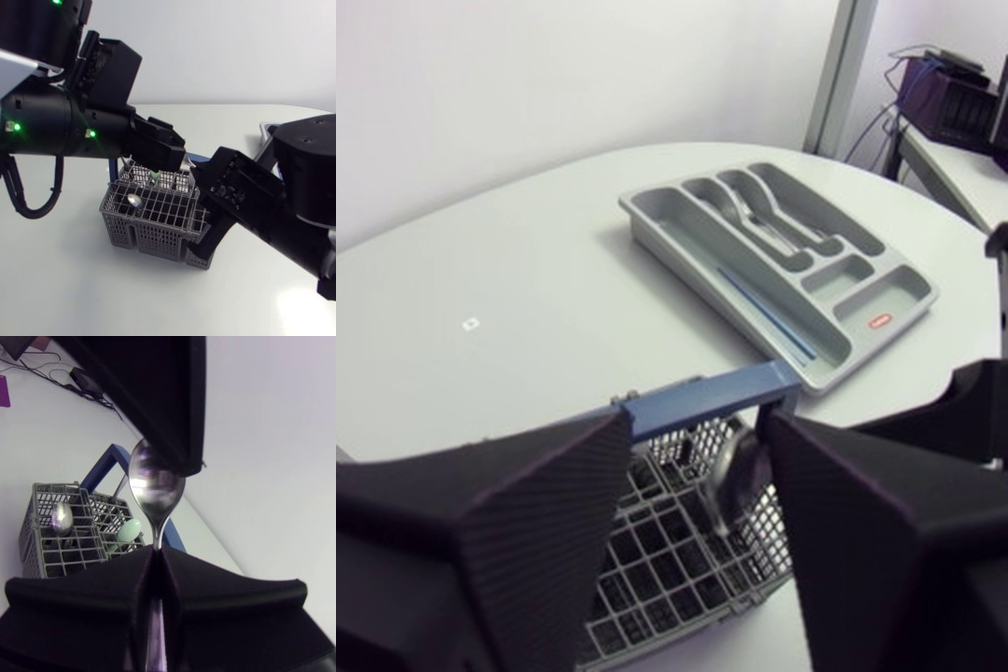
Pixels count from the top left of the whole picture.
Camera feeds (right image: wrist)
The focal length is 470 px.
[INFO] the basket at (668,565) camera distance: 0.24 m
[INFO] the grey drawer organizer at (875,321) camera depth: 0.55 m
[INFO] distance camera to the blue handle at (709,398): 0.20 m
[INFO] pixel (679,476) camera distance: 0.27 m
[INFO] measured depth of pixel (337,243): 0.57 m
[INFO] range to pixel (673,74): 0.82 m
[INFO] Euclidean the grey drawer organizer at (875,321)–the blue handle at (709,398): 0.43 m
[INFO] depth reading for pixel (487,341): 0.49 m
